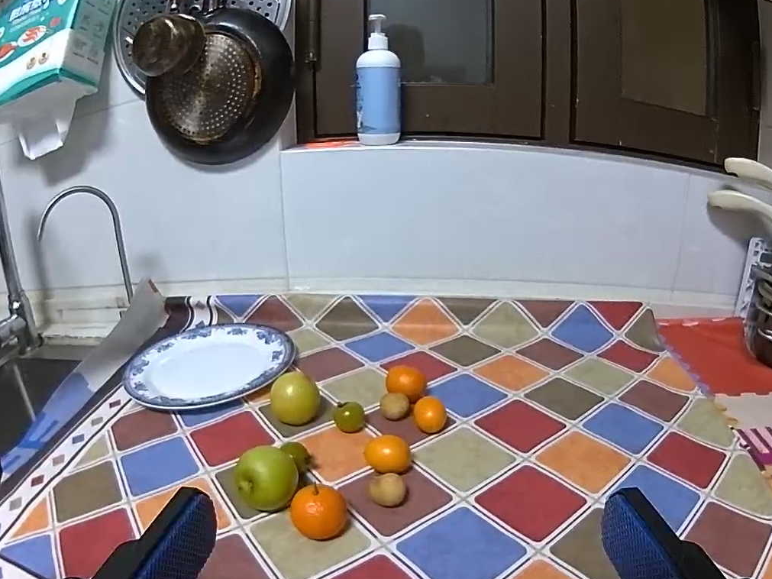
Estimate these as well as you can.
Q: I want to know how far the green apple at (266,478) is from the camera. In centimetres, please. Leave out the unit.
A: 32.4
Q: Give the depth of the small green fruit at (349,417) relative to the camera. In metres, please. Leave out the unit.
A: 0.429
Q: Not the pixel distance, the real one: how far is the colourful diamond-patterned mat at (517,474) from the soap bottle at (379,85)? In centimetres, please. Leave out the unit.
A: 50.1
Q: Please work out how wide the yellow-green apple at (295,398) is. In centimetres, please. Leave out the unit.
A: 5.1
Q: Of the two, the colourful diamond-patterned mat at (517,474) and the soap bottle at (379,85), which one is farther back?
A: soap bottle
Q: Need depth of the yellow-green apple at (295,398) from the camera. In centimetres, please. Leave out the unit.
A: 43.1
